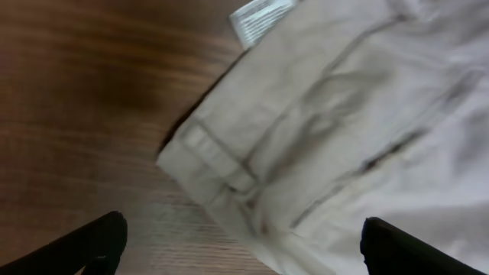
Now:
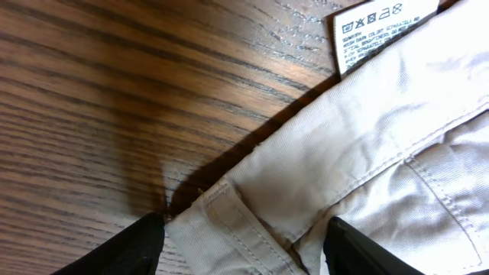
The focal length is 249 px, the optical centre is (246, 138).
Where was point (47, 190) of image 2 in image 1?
[74, 142]
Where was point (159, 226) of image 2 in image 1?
on the gripper
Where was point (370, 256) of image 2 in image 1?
on the gripper
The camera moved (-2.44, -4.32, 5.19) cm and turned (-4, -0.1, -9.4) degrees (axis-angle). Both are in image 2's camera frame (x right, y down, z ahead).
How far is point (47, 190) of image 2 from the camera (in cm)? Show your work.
In image 1: (74, 142)
Lens distortion: small
With the camera's turn undone = (74, 142) rotated by (4, 0.1, 9.4) degrees = (77, 96)
Parallax in y = 96 − 190 = -94 px
Pixels from centre = 96 − 138 = -42 px
Depth = (focal length × move down − pixels from centre × move ahead) / parallax = (249 × (-4.32) − (-42) × 5.19) / (-94) = (-1075.68 − (-217.98)) / (-94) = -857.7 / (-94) = 9.1 cm
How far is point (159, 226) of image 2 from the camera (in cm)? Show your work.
In image 1: it moves with the camera, so can't triangulate
Estimated depth ≈ 9.2 cm
